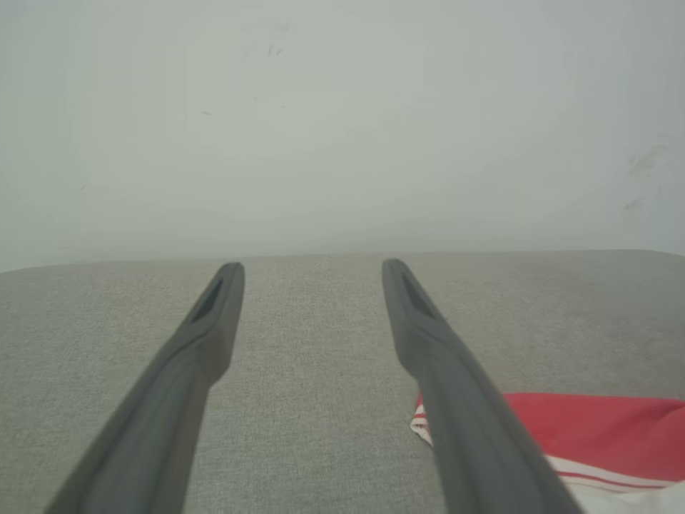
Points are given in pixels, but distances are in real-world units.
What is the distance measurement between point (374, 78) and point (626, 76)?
459 millimetres

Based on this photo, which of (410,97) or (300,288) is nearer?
(300,288)

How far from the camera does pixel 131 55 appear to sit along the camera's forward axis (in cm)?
47.3

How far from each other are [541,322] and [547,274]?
12.7cm

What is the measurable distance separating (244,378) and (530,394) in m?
0.228

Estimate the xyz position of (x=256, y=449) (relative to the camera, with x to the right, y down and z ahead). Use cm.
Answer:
(-5.7, 12.8, 23.4)

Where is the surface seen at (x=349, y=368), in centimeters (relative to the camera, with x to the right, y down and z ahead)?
(0.6, 9.3, 29.9)

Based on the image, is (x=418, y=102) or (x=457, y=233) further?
(x=457, y=233)

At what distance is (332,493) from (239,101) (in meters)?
0.516

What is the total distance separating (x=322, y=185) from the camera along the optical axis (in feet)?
2.003

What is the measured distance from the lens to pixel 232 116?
534mm

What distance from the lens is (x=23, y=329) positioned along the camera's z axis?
318 millimetres

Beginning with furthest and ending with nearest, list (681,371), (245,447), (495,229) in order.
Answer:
(495,229)
(681,371)
(245,447)

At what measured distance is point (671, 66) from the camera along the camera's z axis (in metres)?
0.612

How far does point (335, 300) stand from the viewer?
1.266 feet

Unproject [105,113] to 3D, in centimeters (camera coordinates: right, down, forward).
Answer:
(-35.7, -21.7, 50.2)

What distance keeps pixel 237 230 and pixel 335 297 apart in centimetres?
30.9

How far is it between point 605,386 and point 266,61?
561mm

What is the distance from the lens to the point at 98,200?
0.563 meters

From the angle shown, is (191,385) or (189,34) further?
(189,34)

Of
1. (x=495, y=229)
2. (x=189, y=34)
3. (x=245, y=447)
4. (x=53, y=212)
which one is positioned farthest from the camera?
(x=495, y=229)

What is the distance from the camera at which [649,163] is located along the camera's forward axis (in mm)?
704

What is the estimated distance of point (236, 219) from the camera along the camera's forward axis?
61.4 centimetres
